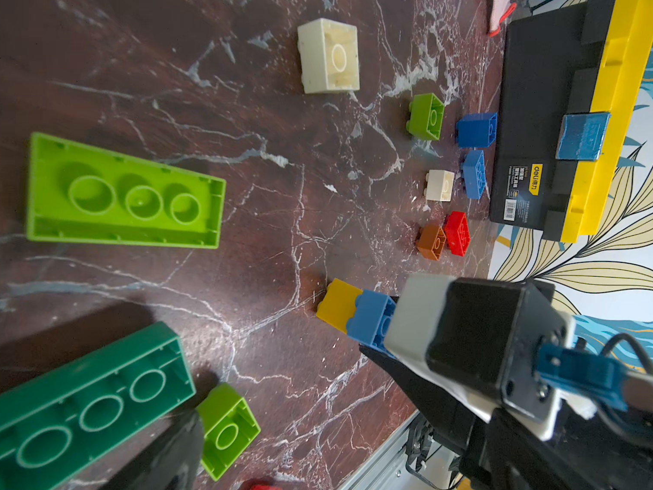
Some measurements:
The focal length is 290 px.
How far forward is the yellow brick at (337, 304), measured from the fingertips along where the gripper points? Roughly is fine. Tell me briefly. About 120 millimeters.
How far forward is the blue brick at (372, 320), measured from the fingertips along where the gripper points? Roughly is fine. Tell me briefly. About 86 millimeters.
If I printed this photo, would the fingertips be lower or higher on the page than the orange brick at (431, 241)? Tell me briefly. In the photo, the fingertips appear lower than the orange brick at (431, 241).
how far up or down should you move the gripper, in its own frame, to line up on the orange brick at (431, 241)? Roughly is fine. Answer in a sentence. It's 50 millimeters down in the gripper's frame.
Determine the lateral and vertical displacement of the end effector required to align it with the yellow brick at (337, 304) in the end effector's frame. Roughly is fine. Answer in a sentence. Shift 6 millimeters left and 42 millimeters down.
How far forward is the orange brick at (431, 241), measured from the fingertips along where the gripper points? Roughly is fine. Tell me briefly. About 249 millimeters.
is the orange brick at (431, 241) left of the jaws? no
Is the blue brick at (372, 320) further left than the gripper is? no
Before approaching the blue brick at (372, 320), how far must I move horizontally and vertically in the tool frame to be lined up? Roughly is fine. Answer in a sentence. It's 18 millimeters right and 29 millimeters down.
